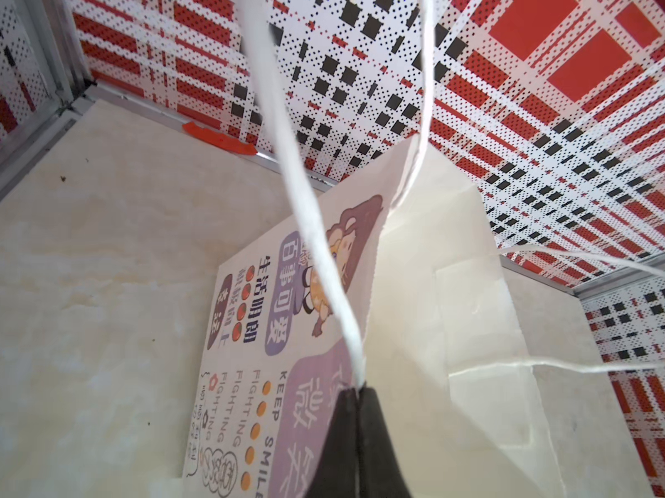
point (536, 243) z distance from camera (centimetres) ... 66.6
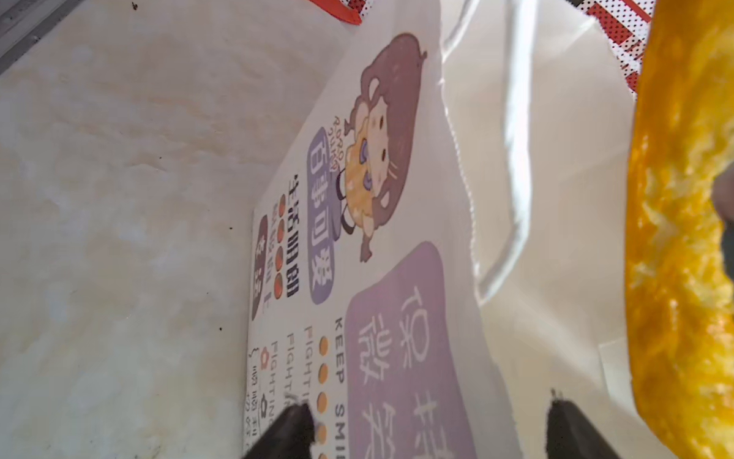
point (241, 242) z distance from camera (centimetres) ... 36.2
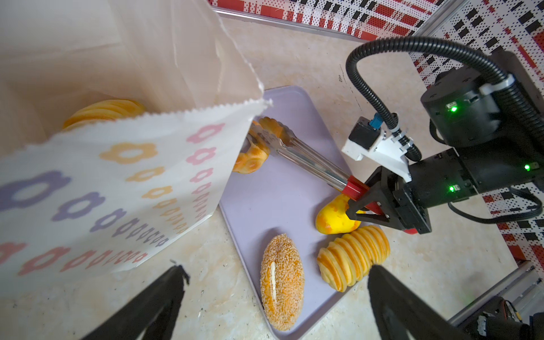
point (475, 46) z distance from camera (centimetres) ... 58.2
